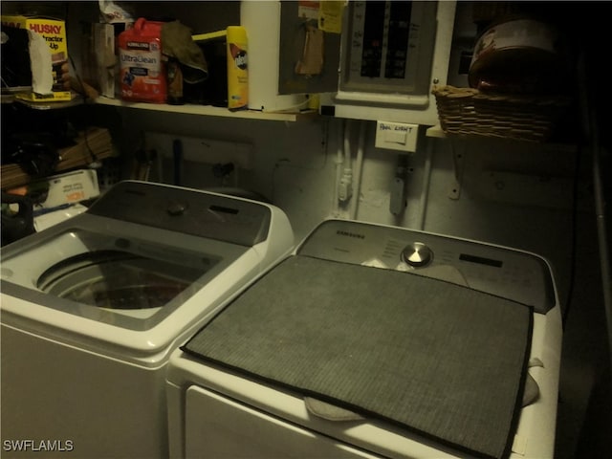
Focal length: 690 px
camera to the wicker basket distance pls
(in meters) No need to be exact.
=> 2.0
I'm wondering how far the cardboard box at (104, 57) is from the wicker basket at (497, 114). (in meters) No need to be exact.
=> 1.5
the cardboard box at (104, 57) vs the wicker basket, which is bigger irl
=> wicker basket
